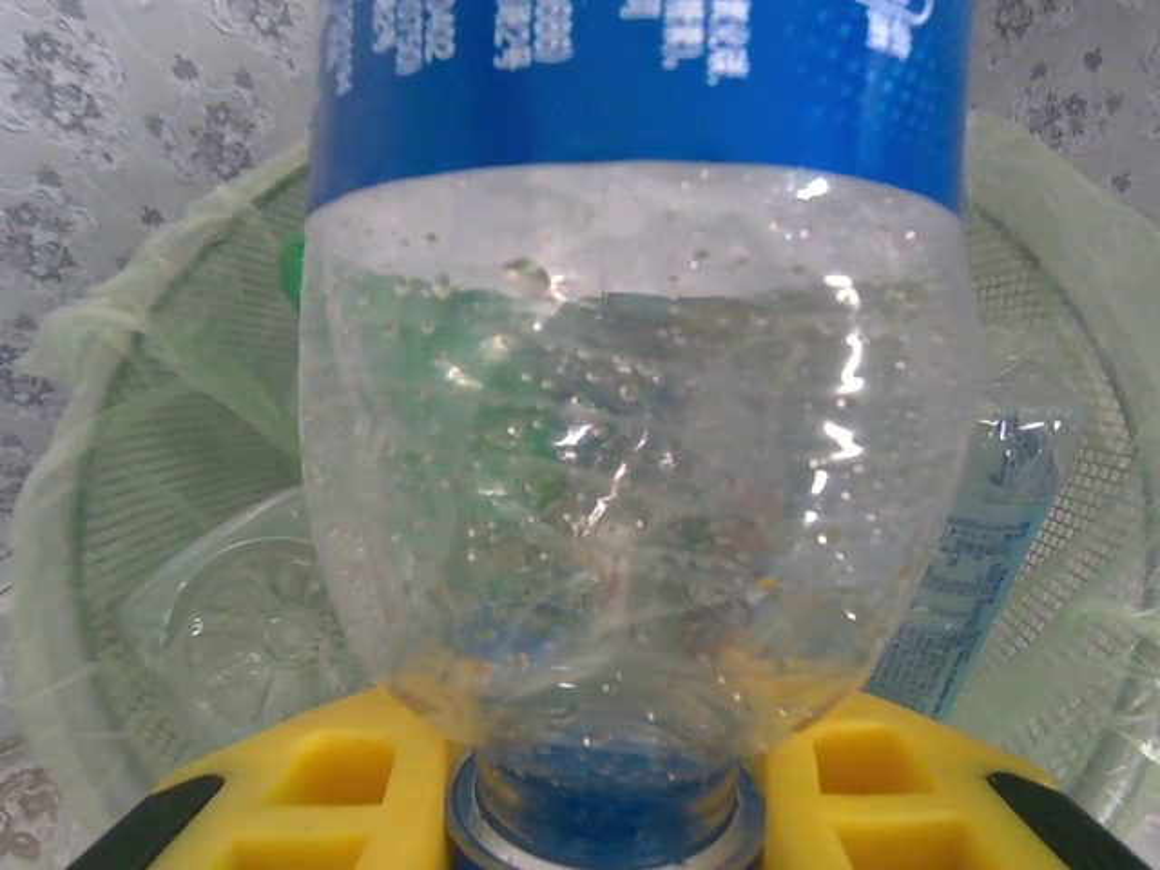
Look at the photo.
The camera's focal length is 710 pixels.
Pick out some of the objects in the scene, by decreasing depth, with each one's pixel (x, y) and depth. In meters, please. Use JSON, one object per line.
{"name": "mesh trash basket", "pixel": [180, 368], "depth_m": 0.195}
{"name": "clear plastic container", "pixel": [240, 628], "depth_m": 0.148}

